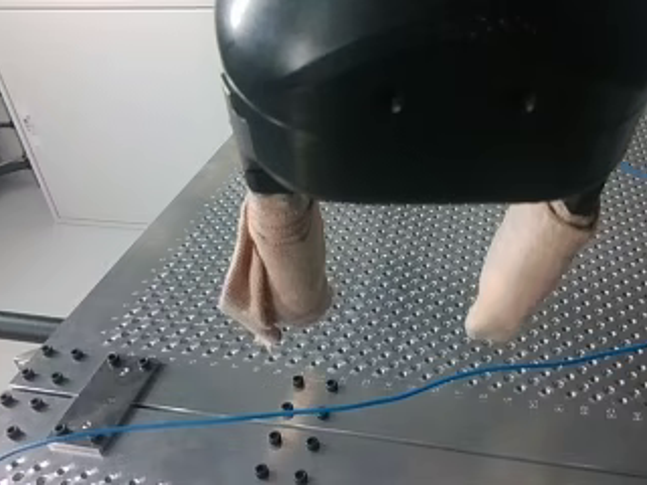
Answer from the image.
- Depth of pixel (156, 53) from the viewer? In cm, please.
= 170.6
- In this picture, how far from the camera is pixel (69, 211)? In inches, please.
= 81.9
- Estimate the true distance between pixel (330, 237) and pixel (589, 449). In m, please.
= 0.368
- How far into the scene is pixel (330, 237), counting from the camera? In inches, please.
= 28.2
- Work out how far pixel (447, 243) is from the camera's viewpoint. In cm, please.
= 68.5
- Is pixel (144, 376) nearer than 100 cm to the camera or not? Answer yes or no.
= yes
